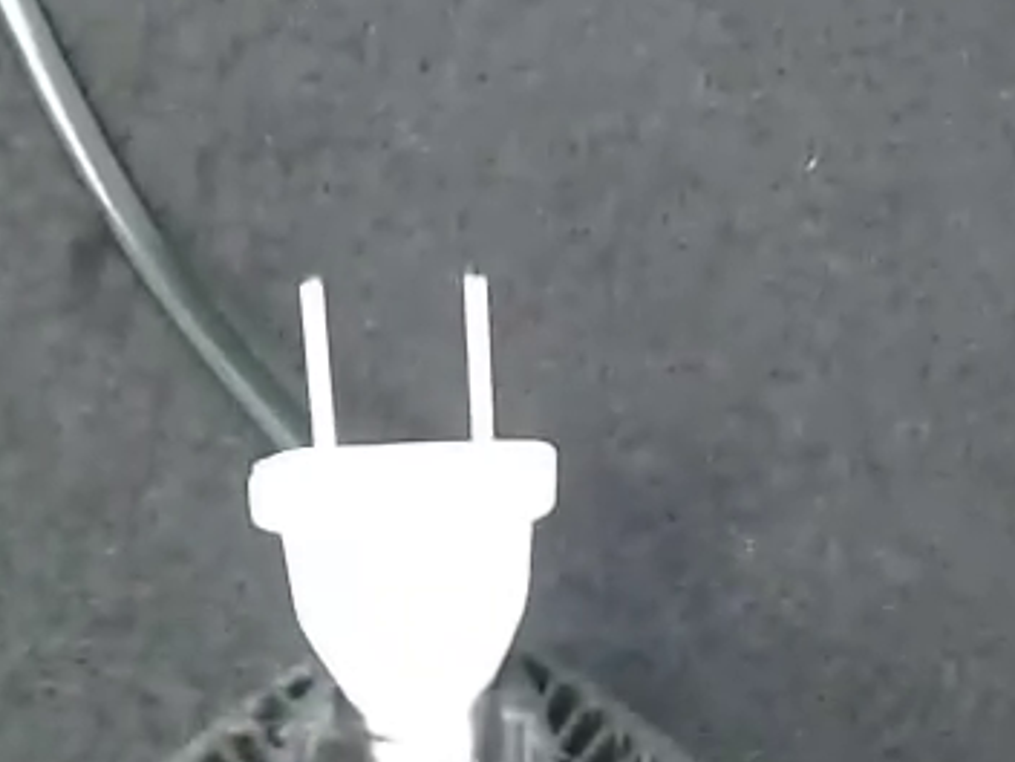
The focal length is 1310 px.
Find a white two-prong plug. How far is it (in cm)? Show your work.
Pixel: (405, 538)
Edge pixels: (286, 546), (526, 597)
Apparent size = √((526 - 286)² + (597 - 546)²) = 245 px
Physical size ≈ 2.2 cm
Depth = focal length × physical size / apparent size = 1310 × 2.2 / 245 = 11.8 cm
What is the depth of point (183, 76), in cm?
16.1
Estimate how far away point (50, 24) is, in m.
0.161
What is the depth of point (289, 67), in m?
0.162
